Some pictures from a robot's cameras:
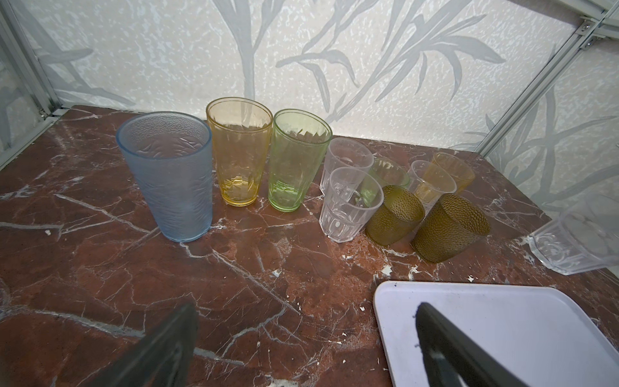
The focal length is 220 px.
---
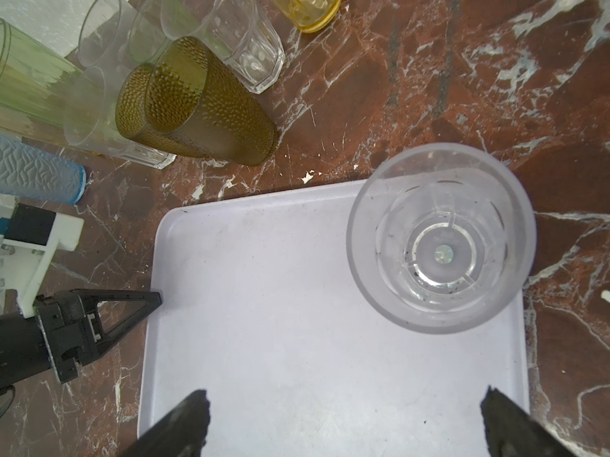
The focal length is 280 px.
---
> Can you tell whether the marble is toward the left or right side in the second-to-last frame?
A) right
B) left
B
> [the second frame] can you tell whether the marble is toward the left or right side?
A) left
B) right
B
